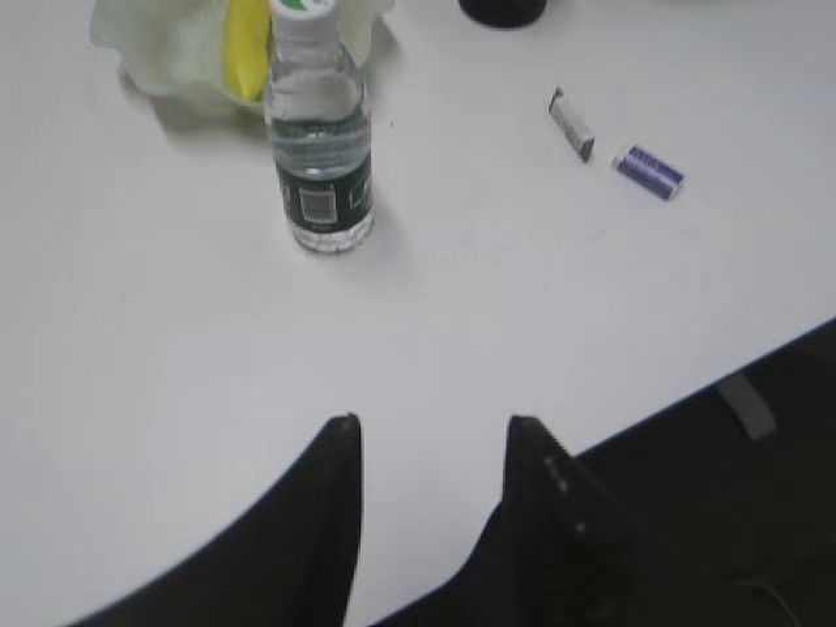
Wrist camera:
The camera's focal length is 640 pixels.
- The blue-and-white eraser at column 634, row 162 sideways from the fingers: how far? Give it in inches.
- 6.0in right
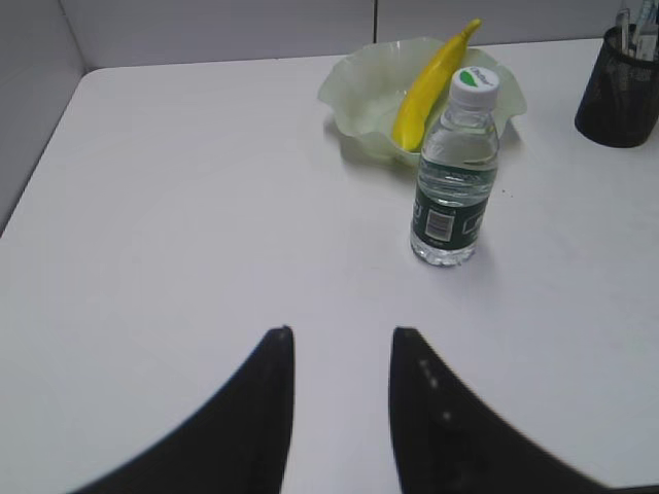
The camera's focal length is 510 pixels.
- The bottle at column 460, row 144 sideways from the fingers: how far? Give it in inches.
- 3.5in right
